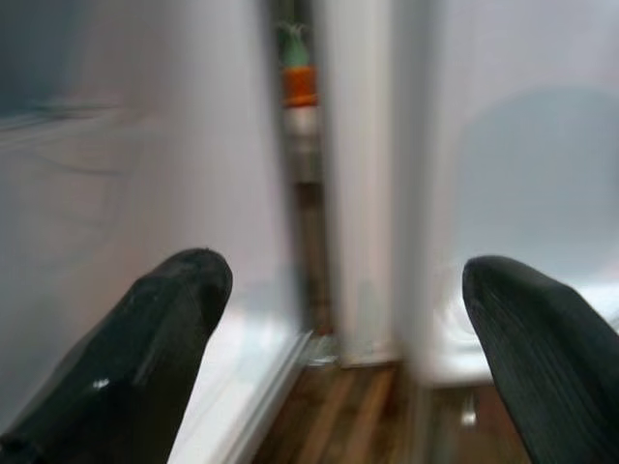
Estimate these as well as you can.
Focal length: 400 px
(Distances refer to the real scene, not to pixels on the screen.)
### Based on this photo, what's the distance between the point at [176, 323] and the point at [512, 114]?
Somewhere around 22.5 cm.

### Along the optical axis, what's the offset from the point at [512, 114] to the point at [419, 295]?
It's 3.8 cm deeper.

### The point at [335, 215] — depth?
The depth is 26.7 cm.

### Depth reading at the point at [176, 323]?
Its depth is about 7.0 cm.

